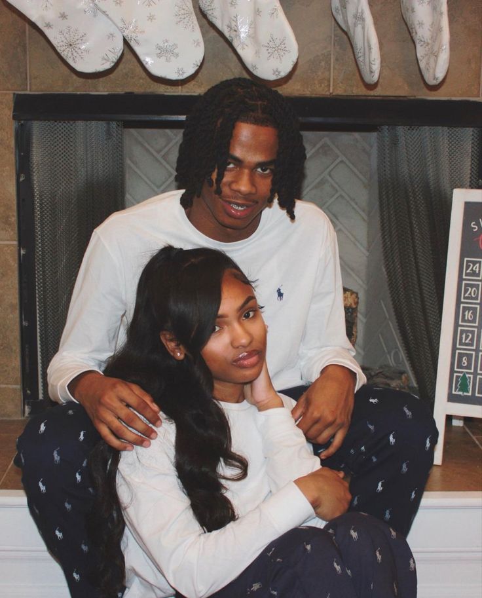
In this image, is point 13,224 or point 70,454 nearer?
point 70,454

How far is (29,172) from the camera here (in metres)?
2.00

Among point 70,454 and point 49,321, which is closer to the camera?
point 70,454

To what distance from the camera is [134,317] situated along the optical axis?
134 cm

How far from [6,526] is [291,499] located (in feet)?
2.47

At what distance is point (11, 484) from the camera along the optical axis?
1.74 m

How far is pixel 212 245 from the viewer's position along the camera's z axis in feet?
4.89

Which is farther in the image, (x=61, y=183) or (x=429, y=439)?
(x=61, y=183)

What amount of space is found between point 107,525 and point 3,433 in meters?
0.87

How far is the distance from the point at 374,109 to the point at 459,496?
941 millimetres

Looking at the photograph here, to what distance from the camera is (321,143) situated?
228 cm

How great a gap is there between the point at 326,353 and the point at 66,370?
1.59 feet

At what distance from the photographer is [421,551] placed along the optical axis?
1669 mm

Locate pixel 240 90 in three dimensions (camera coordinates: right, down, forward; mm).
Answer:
(-2, -369, 1403)

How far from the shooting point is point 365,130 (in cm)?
224

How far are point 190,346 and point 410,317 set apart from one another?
101cm

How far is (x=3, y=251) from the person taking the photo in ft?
6.67

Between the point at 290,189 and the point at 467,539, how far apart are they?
833 millimetres

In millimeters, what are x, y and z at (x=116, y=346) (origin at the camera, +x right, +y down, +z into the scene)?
(-234, 90, 1487)

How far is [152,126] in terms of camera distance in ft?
7.23

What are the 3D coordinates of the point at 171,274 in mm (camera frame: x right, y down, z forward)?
(-111, -40, 1275)
